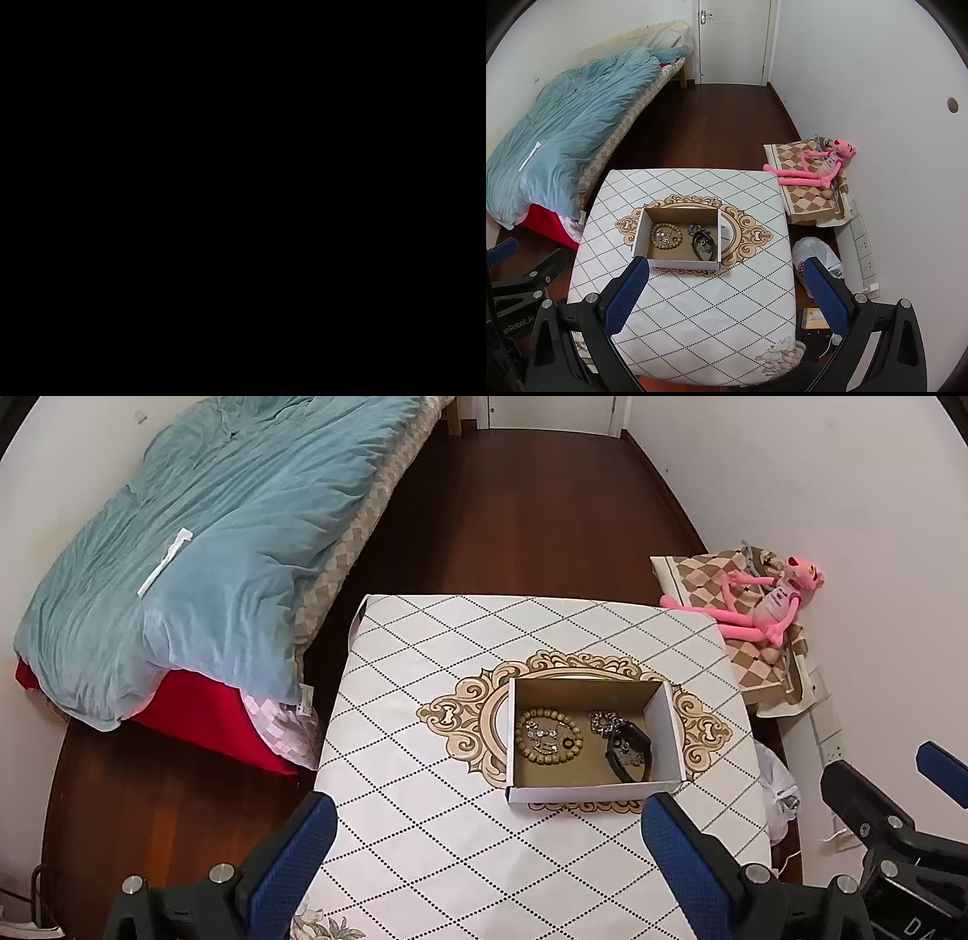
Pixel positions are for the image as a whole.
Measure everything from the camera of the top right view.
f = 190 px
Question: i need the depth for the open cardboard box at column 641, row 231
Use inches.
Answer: 15.0 in

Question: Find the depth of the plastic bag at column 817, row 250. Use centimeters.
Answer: 74.6 cm

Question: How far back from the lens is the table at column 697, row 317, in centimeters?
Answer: 33.8 cm

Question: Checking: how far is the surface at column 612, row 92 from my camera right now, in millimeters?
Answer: 699 mm

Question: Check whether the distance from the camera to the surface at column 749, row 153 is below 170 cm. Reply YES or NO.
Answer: YES

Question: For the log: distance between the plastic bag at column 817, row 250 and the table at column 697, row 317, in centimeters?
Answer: 62.7 cm

